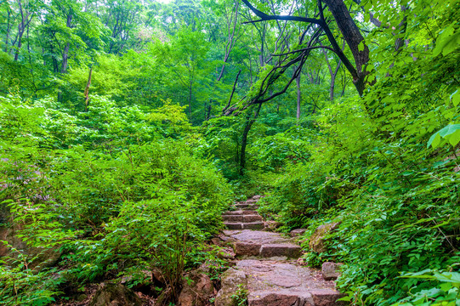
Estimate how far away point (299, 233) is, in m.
4.043
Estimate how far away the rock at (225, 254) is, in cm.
328.4
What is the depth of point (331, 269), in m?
2.418
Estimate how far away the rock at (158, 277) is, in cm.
262.7
